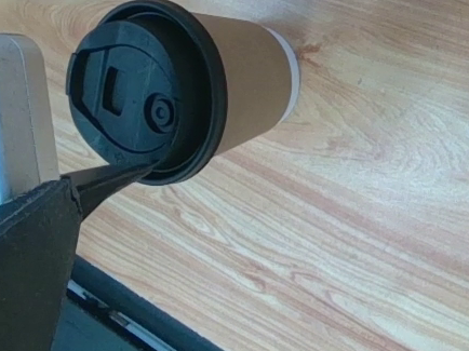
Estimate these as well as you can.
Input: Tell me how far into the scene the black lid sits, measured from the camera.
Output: around 31.3 centimeters
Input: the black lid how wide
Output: around 8.0 centimeters
